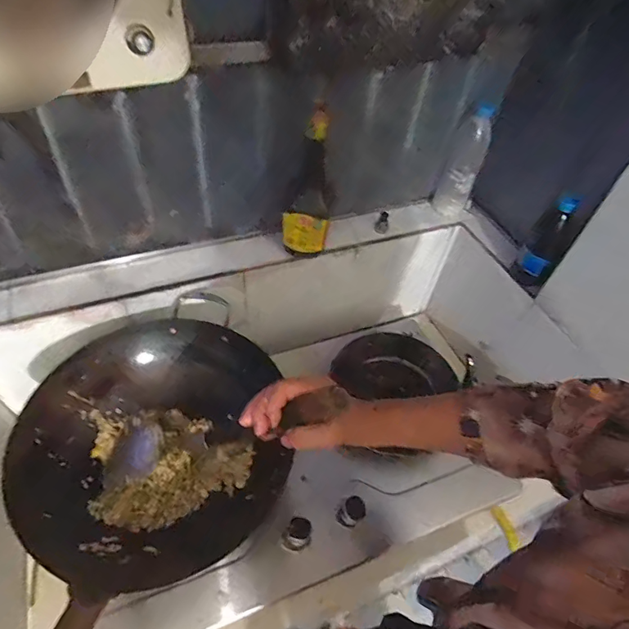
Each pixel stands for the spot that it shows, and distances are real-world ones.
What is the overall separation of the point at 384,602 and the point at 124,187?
120.4 centimetres

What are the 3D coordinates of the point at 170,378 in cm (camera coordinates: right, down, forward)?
(-23.9, 10.6, 74.1)

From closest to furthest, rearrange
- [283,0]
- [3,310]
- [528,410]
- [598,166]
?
1. [528,410]
2. [283,0]
3. [3,310]
4. [598,166]

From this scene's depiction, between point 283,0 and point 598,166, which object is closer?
point 283,0

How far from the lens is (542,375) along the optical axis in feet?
2.831

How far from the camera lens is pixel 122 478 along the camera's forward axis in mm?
636

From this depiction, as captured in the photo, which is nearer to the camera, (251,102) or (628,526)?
(628,526)

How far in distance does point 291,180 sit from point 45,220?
0.381m

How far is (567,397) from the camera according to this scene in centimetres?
41.5

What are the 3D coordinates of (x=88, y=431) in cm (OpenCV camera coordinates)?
(-34.1, 17.7, 67.3)

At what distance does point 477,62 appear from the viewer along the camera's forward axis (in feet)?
2.198

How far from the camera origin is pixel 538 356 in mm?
850

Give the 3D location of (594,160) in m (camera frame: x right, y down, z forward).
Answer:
(0.663, -0.365, 1.054)

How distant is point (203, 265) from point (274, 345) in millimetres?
283

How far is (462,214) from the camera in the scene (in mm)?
910

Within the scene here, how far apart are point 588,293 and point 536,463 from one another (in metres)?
0.404

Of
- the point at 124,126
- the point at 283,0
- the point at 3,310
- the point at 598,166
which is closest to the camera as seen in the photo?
the point at 283,0

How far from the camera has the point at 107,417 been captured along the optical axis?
695mm

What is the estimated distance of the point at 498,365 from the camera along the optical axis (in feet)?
2.984

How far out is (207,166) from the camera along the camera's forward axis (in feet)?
2.276

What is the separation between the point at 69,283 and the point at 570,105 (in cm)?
96.5

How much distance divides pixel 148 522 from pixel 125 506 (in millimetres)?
39

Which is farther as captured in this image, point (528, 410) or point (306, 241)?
point (306, 241)
